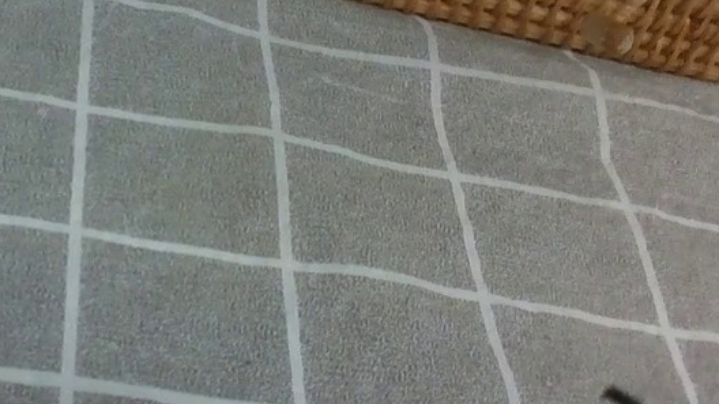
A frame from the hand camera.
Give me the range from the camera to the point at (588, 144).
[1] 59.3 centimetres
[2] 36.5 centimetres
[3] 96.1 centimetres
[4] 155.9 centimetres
[2]
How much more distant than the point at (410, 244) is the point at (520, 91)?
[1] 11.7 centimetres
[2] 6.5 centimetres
[2]
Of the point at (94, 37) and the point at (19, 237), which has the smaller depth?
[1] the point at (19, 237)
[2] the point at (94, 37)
[1]
